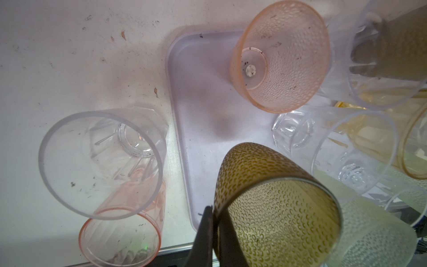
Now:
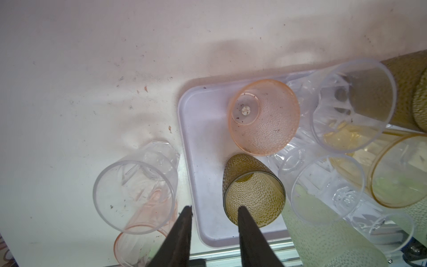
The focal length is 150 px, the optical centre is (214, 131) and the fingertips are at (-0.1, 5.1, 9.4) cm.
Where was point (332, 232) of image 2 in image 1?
[355, 209]
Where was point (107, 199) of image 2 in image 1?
[66, 173]
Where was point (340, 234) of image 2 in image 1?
[365, 210]
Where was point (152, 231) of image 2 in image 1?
[131, 215]
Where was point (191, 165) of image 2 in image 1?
[182, 139]
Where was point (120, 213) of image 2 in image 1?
[87, 193]
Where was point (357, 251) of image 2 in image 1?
[389, 228]
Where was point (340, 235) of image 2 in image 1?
[365, 212]
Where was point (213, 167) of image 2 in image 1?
[209, 141]
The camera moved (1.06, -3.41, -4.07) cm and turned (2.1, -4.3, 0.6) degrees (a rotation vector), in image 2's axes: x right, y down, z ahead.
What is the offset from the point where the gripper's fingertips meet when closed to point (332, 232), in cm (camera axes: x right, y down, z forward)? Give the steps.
In image 1: (355, 209)
Lens distortion: small
Corrected for the turn = (355, 209) rotated by (-2.1, 4.3, -0.6) degrees = (382, 221)
Shift in x = 382 − 332 = 50 px
Pixels from centre = 382 − 214 = 168 px
Depth = (focal length × move right − pixels from centre × move ahead) / shift = (150 × 1.06 − 168 × (-4.07)) / 50 = (159 − (-683.76)) / 50 = 842.76 / 50 = 16.9 cm
Right of the camera ≈ 13.3 cm
Down from the camera ≈ 10.7 cm
Offset = (right, down, depth) − fingertips = (13.3, 10.7, 16.9) − (-0.1, 5.1, 9.4) = (13.4, 5.6, 7.5) cm
Between the fingers? no
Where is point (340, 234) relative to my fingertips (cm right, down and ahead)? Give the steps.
In image 1: (365, 210)
Lens distortion: small
Corrected for the turn = (365, 210) rotated by (-2.1, 4.3, -0.6) degrees = (394, 223)
Shift in x = 394 − 340 = 54 px
Pixels from centre = 394 − 214 = 180 px
Depth = (focal length × move right − pixels from centre × move ahead) / shift = (150 × 1.06 − 180 × (-4.07)) / 54 = (159 − (-732.6)) / 54 = 891.6 / 54 = 16.5 cm
Right of the camera ≈ 13.9 cm
Down from the camera ≈ 10.7 cm
Offset = (right, down, depth) − fingertips = (13.9, 10.7, 16.5) − (-0.1, 5.1, 9.4) = (14.0, 5.6, 7.1) cm
Between the fingers? no
